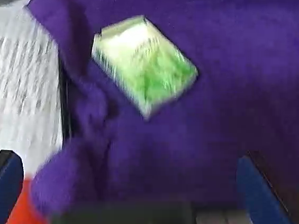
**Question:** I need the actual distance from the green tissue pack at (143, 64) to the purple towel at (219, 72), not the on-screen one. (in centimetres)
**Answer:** 7.9 cm.

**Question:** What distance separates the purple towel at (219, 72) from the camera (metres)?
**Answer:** 0.284 m.

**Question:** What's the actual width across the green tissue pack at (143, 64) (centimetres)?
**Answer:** 7.8 cm.

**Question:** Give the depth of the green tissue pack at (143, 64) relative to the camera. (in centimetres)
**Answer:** 24.9 cm.

